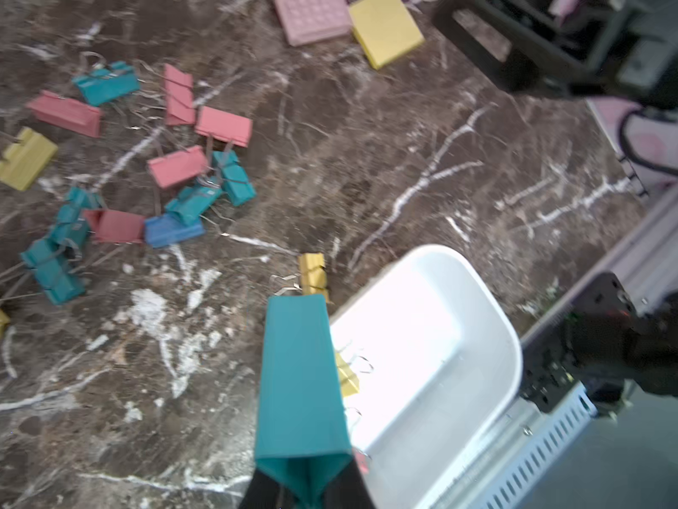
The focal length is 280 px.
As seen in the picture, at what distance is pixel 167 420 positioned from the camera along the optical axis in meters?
0.253

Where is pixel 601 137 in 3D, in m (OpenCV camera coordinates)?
(0.379, -0.160, 0.466)

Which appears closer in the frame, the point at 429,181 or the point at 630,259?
the point at 429,181

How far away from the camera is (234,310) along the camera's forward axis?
28.2cm

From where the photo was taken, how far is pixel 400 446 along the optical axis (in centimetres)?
30.5

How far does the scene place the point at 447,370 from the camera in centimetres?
33.9

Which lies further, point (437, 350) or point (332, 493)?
point (437, 350)

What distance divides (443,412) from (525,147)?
0.343m

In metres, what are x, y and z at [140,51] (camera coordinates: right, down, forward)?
(-0.210, -0.201, 0.278)

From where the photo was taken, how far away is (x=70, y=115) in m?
0.238

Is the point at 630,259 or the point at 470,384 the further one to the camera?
the point at 630,259

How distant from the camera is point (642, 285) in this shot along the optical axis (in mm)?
458

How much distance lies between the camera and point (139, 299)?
256mm

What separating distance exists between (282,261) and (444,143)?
0.824 ft

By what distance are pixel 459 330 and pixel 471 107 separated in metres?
0.271

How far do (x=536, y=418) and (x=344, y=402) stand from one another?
248 millimetres

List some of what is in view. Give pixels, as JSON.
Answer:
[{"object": "teal binder clip", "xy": [299, 378]}]

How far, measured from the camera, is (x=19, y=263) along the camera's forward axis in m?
0.227
